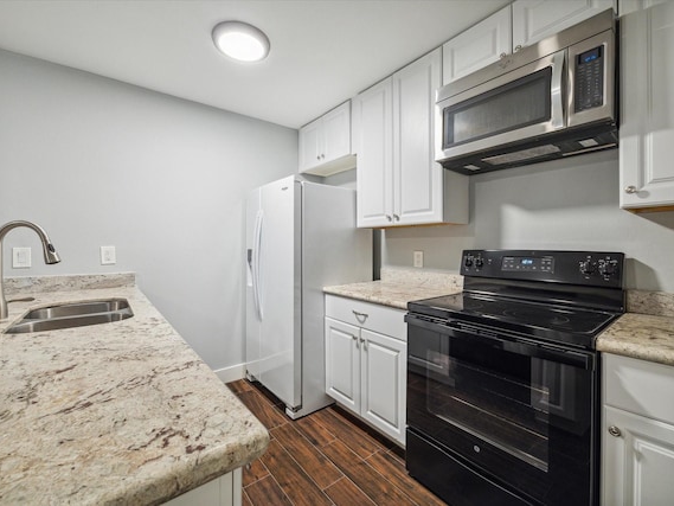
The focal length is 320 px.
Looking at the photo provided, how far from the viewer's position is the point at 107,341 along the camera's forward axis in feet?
3.24

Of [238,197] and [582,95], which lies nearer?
[582,95]

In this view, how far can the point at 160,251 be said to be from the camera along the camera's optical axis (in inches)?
95.2

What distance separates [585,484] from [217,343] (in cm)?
247

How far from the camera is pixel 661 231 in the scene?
1.38 metres

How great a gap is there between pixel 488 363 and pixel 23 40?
300 centimetres

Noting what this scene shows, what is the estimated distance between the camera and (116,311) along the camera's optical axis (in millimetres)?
1720

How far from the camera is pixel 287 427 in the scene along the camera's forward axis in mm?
2090

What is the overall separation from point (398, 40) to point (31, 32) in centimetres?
206

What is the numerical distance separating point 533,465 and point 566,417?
0.81 ft

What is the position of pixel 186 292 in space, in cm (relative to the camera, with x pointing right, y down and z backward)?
(-121, 31, -253)

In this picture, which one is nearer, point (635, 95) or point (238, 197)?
point (635, 95)

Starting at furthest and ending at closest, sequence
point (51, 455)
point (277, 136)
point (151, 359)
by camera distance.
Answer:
1. point (277, 136)
2. point (151, 359)
3. point (51, 455)

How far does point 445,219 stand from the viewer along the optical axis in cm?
188

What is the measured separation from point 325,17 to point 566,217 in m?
1.63

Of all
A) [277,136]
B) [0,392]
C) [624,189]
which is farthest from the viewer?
[277,136]

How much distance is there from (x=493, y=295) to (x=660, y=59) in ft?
3.83

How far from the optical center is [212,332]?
105 inches

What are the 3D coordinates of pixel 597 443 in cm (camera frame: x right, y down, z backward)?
(87, 64, -106)

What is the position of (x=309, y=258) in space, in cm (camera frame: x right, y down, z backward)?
(-19, 4, -219)

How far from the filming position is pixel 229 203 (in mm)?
2732

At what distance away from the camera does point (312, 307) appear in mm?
2218

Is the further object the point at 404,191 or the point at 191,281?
the point at 191,281
